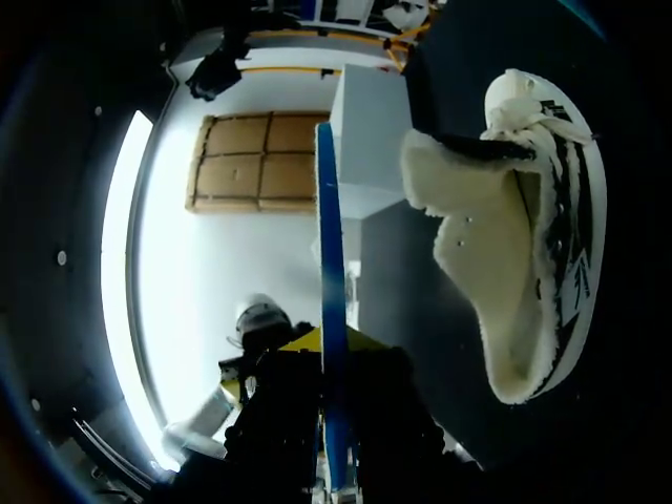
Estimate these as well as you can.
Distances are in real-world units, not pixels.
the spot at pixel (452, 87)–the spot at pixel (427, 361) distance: 41.9 cm.
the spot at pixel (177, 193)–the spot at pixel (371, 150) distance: 174.8 cm.
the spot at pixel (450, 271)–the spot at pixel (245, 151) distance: 166.8 cm.
